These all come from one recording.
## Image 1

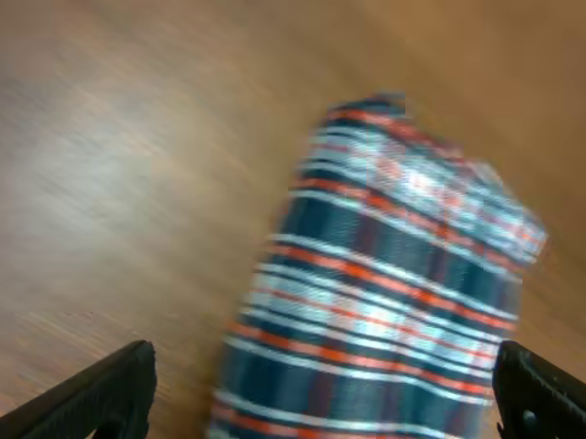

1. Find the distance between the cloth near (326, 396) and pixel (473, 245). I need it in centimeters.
11.2
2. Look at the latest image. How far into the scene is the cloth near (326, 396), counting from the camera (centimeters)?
18.7
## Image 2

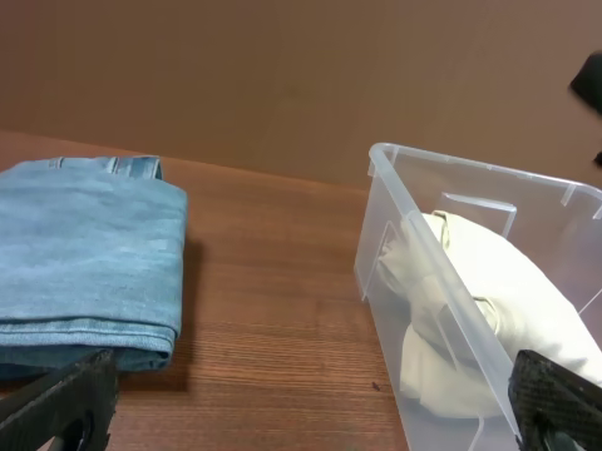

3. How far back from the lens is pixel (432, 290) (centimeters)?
24.3
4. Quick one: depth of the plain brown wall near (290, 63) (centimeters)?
53.6
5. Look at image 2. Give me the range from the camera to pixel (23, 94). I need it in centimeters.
54.1
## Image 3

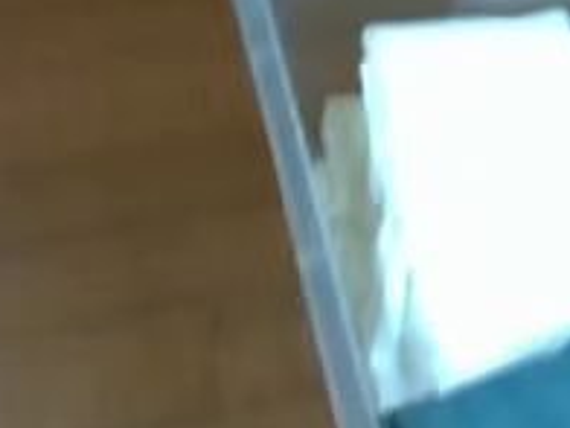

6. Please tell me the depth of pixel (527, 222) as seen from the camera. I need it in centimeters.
31.9
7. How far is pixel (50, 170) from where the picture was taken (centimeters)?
46.4
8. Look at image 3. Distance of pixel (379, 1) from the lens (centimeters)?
39.4
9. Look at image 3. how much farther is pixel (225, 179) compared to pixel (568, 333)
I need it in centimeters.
16.8
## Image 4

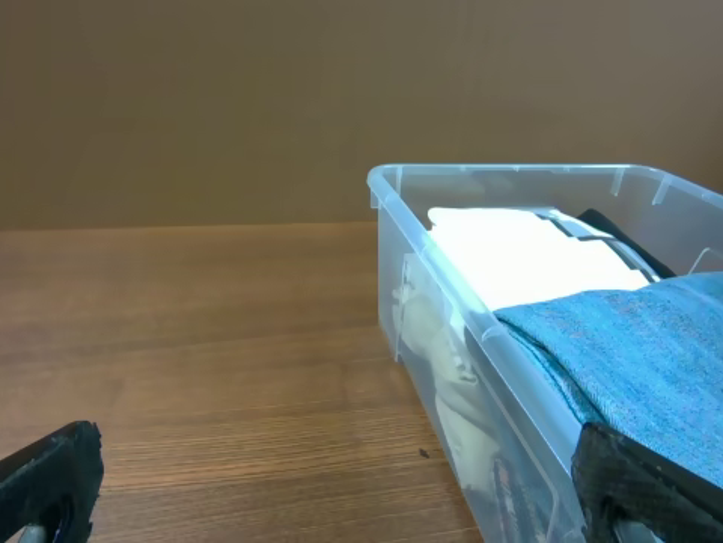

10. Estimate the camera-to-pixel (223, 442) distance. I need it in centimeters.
31.6
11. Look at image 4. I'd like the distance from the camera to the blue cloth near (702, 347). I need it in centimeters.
23.8
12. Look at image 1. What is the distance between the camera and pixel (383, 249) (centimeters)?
20.0
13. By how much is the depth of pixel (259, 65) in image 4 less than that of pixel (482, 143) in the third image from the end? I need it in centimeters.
8.2
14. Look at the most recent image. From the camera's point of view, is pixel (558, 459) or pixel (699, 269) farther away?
pixel (699, 269)
